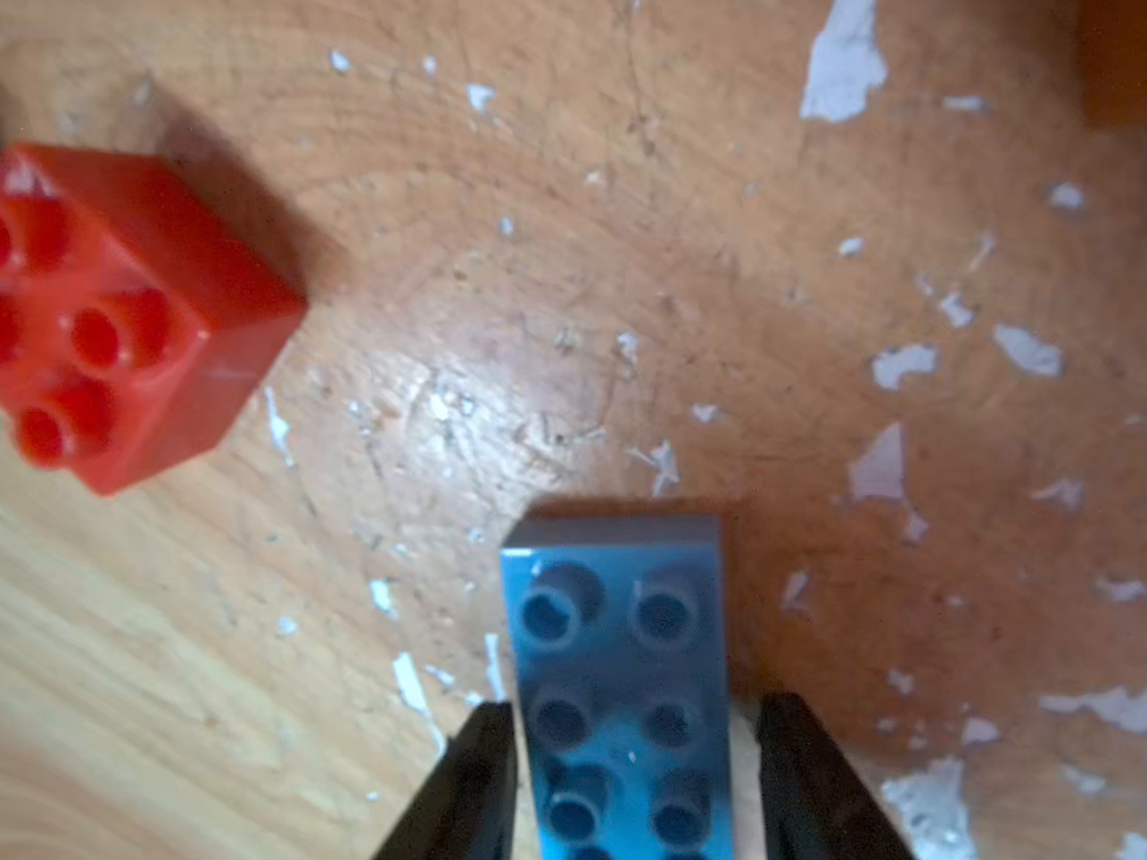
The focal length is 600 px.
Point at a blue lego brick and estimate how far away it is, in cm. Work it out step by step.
Location: (616, 619)
Edge pixels: (526, 730), (728, 722)
Span in the image = √((728 - 526)² + (730 - 722)²) = 202 px
Physical span ≈ 2.8 cm
Depth = focal length · physical span / span in the image = 600 · 2.8 / 202 = 8.3 cm
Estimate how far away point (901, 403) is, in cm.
8.4
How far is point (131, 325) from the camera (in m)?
0.07
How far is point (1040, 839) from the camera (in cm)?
9.6
